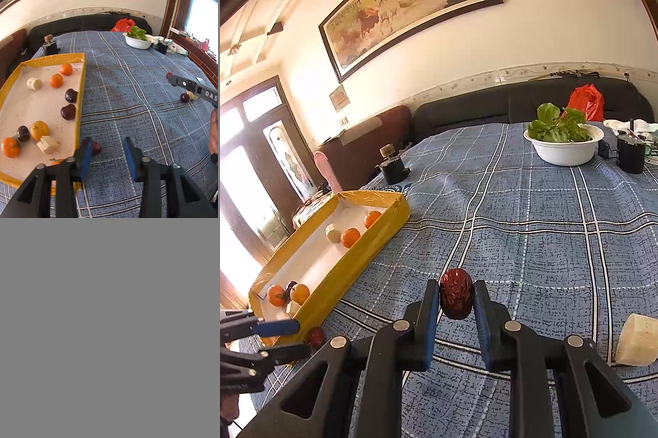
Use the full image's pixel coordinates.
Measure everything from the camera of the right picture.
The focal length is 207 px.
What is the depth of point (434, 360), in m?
0.150
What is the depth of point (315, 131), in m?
2.339
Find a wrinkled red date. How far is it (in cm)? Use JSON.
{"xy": [456, 294], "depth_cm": 11.3}
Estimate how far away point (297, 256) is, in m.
0.350
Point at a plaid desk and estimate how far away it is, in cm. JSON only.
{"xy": [558, 242], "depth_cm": 20.1}
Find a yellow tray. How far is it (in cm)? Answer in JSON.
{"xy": [362, 249], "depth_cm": 26.3}
